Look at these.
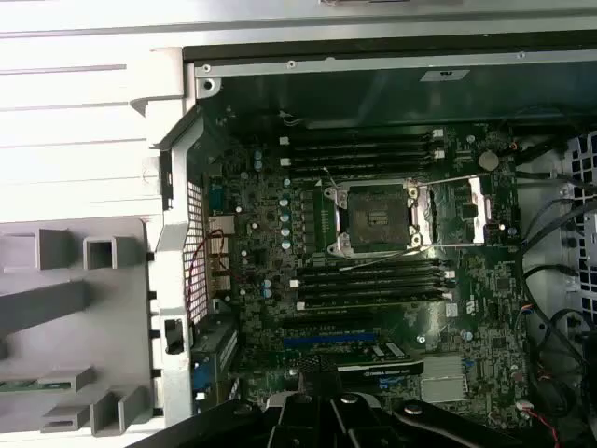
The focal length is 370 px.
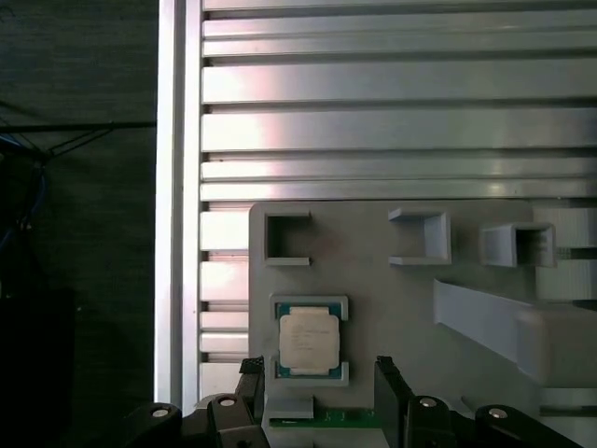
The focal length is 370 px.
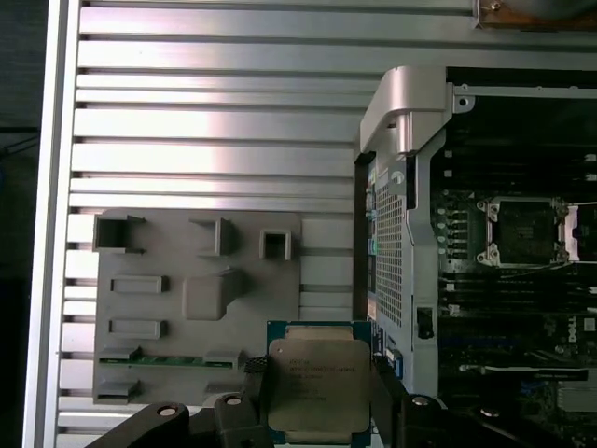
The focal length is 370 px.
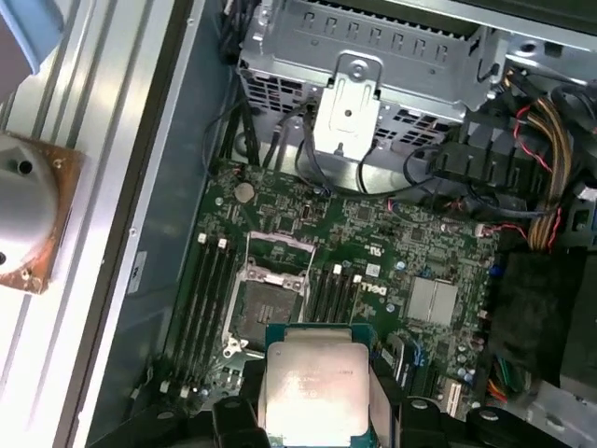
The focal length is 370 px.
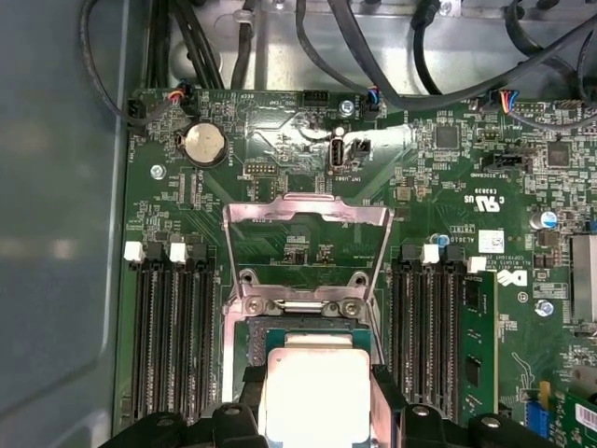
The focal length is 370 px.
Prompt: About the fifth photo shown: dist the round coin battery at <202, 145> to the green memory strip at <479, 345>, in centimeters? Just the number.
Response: 15.7

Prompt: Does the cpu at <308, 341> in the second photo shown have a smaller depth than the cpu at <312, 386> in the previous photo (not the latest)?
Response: No.

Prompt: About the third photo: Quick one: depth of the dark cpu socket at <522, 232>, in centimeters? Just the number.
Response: 38.4

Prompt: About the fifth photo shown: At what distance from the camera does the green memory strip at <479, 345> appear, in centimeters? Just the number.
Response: 16.0

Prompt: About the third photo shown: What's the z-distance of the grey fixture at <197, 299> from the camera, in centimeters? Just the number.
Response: 25.9

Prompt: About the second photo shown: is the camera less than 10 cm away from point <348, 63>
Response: No.

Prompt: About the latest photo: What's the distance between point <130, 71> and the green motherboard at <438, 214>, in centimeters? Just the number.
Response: 17.3

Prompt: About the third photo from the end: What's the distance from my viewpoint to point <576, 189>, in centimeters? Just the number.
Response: 38.5

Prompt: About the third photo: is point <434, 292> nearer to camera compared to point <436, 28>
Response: Yes.

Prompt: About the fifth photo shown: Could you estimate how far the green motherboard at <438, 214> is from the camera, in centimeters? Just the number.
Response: 18.6

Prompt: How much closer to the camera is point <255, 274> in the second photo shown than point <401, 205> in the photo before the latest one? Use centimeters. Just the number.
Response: 9.4

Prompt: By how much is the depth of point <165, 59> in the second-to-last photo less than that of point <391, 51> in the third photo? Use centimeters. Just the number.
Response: 18.8

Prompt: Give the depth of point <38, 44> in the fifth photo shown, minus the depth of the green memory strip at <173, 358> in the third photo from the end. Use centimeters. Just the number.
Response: -26.3

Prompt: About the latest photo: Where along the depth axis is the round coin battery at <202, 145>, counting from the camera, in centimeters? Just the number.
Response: 18.1

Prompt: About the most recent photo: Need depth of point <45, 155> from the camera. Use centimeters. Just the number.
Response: 12.8

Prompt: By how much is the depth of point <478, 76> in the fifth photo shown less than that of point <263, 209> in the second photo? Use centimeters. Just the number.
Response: 4.6

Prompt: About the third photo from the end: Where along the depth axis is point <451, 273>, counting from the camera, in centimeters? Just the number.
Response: 38.3

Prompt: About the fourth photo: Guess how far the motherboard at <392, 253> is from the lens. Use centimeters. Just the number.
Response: 37.7

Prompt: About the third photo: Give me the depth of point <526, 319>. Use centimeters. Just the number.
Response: 38.1

